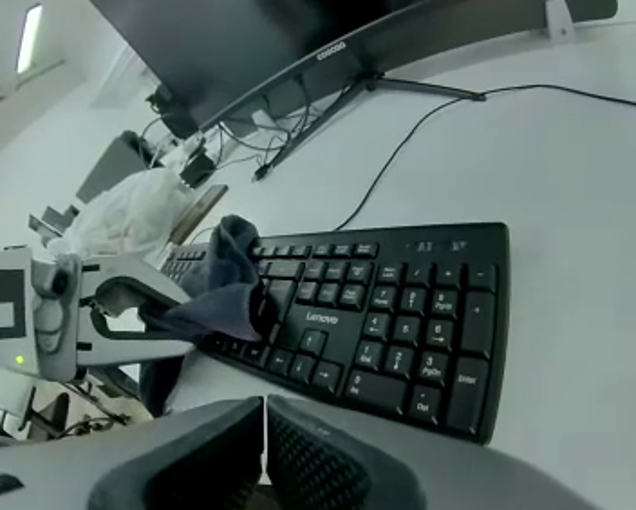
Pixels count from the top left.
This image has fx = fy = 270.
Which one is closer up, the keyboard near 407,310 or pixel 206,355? keyboard near 407,310
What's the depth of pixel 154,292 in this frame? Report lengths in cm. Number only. 20.2
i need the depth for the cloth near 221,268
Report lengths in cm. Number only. 24.2
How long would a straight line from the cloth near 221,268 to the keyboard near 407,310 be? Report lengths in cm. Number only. 16.5
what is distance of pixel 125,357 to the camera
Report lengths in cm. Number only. 17.1
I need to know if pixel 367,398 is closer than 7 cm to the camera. No.
